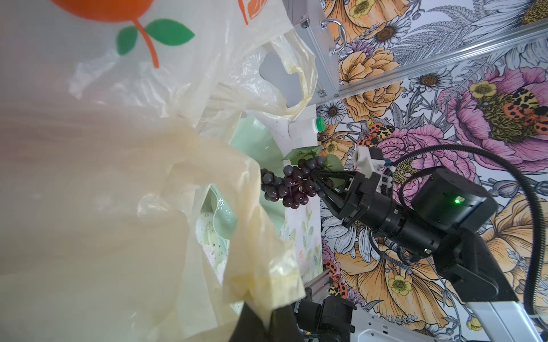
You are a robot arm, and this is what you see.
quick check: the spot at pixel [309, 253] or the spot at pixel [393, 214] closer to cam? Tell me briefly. The spot at pixel [393, 214] is the nearer one.
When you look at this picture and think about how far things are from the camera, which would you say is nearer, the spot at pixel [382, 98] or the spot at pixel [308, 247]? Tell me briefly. The spot at pixel [308, 247], I think.
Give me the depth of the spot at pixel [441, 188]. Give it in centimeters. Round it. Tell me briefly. Its depth is about 25cm.
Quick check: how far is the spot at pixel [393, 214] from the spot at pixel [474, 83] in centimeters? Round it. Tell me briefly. 72cm
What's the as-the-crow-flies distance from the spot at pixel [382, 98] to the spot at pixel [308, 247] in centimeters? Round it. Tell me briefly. Around 66cm.
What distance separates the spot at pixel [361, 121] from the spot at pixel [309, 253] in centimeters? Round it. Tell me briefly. approx 57cm
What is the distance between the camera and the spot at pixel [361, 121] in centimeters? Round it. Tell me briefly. Approximately 85cm.
